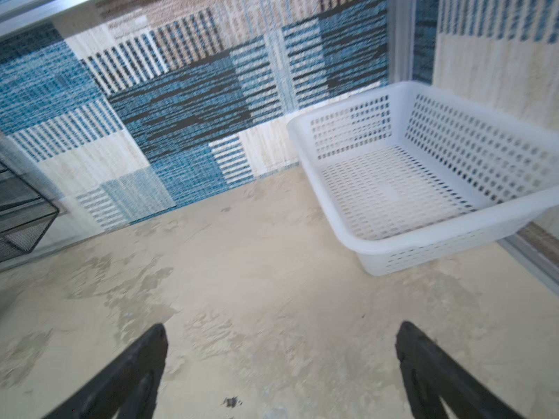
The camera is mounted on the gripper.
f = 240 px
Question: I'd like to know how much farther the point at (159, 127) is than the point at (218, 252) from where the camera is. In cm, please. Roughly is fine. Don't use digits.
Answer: seven centimetres

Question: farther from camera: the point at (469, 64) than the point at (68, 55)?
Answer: no

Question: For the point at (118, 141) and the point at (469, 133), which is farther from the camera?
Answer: the point at (118, 141)

